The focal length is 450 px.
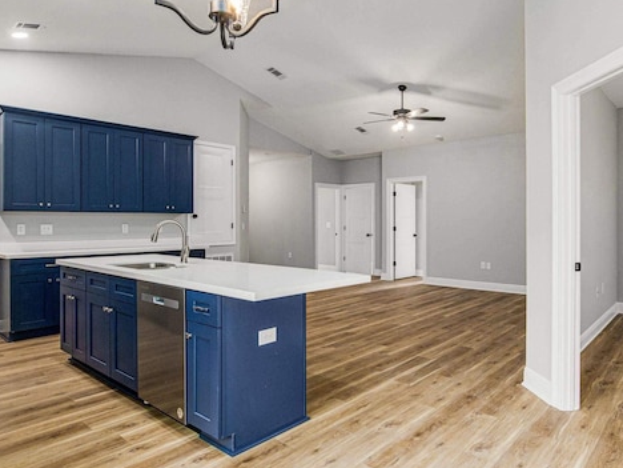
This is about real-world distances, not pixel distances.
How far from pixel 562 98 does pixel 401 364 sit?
2286mm

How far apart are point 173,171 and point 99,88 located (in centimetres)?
126

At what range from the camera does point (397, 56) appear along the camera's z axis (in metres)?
5.24

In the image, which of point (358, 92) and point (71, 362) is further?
point (358, 92)

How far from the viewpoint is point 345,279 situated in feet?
7.80

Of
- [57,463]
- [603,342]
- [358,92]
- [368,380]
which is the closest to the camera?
[57,463]

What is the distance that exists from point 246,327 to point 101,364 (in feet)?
5.10

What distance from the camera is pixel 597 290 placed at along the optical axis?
456 cm

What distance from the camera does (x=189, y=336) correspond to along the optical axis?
2421 millimetres

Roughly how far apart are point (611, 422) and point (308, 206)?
722cm

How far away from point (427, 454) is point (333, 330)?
2.65 meters

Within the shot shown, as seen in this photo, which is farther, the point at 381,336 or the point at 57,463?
the point at 381,336

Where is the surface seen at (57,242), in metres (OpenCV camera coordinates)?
(-2.83, 0.09, 5.19)

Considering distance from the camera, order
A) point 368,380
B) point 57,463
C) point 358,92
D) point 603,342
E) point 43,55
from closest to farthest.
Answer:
point 57,463, point 368,380, point 603,342, point 43,55, point 358,92

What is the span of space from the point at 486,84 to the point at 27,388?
18.5 ft

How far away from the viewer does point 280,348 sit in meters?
2.46

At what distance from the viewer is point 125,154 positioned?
17.7 feet

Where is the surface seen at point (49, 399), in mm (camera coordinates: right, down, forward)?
(-1709, 1082, 3062)

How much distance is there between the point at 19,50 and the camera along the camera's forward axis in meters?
4.95

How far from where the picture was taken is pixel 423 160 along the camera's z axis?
8.20 metres

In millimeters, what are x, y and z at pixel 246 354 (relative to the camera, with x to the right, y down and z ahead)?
(-322, 605, 2299)

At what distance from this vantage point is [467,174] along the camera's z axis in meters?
7.62

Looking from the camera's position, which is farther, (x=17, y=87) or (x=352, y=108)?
(x=352, y=108)
